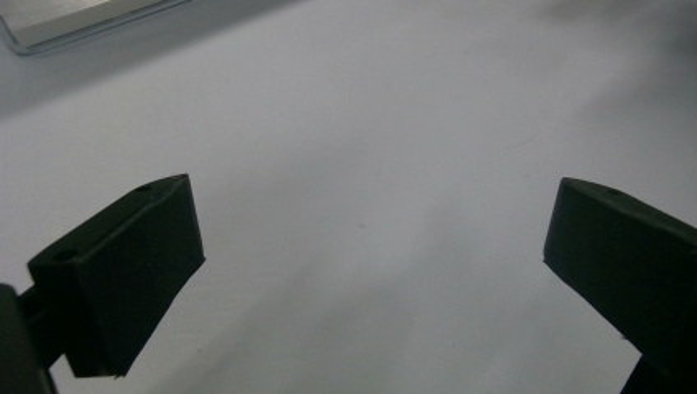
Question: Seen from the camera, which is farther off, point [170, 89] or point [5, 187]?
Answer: point [170, 89]

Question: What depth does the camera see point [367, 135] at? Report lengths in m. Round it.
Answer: 0.18 m

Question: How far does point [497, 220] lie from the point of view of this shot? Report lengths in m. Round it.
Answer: 0.15 m

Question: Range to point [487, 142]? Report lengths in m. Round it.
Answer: 0.18 m

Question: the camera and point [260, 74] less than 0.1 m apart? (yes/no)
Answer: no

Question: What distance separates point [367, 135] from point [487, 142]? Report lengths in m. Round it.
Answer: 0.06 m

